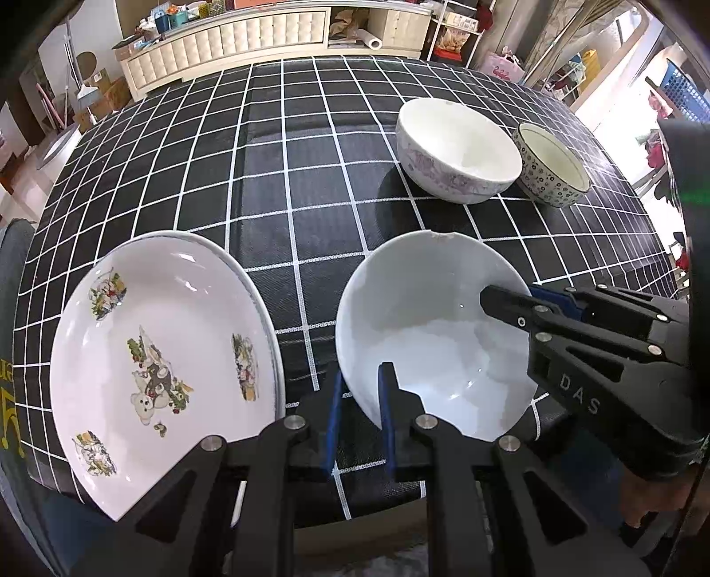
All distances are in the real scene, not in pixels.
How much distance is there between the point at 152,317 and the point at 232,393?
0.234ft

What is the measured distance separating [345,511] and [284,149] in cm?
28.2

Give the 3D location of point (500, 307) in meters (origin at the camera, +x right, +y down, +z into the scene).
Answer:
(0.075, 0.005, 0.130)

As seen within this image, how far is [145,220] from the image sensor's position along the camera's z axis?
175mm

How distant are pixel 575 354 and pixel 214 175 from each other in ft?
0.89

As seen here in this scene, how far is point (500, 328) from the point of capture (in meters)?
0.14

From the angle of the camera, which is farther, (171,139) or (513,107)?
(513,107)

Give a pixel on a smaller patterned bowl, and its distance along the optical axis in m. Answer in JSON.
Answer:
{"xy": [553, 164], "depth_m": 0.231}

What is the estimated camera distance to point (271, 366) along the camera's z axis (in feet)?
0.34

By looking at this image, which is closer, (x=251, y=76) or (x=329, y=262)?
(x=329, y=262)

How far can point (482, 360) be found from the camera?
0.475 feet

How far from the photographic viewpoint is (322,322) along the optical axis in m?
0.17

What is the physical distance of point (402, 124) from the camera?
6.43 inches

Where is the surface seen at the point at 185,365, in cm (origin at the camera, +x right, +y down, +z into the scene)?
(-9.5, 3.7, 12.4)

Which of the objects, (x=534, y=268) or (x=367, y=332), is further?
(x=534, y=268)

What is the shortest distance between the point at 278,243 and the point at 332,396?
0.12m

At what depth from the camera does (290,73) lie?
0.28m

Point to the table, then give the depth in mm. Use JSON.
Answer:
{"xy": [289, 177], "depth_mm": 202}

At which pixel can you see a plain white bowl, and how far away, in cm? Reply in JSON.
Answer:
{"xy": [435, 328], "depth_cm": 15.5}

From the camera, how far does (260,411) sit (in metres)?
0.10

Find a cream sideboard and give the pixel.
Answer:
[249, 35]
